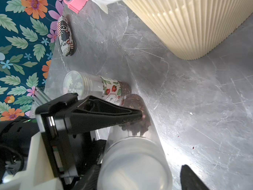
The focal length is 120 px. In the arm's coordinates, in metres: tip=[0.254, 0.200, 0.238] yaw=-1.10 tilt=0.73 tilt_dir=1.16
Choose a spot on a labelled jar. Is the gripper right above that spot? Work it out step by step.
Labelled jar: at (105, 87)
Where the gripper would land: (184, 131)
Offset right in the image ≈ -0.145 m
Offset up in the image ≈ 0.093 m
Image right, in the arm's axes = (cos(yaw), sin(yaw)) = (cos(-1.10), sin(-1.10)) = (0.454, -0.891)
Image up, in the arm's axes = (-sin(yaw), cos(yaw)) = (0.891, 0.454)
Move = offset right × image right + offset up × image up = -0.145 × (0.454, -0.891) + 0.093 × (0.891, 0.454) = (0.017, 0.171) m
New position = tip + move = (0.254, 0.200) + (0.017, 0.171) = (0.271, 0.371) m
Distance to move = √(0.017² + 0.171²) = 0.172 m
Lined up (within 0.02 m)? 0.172 ≥ 0.02, so no
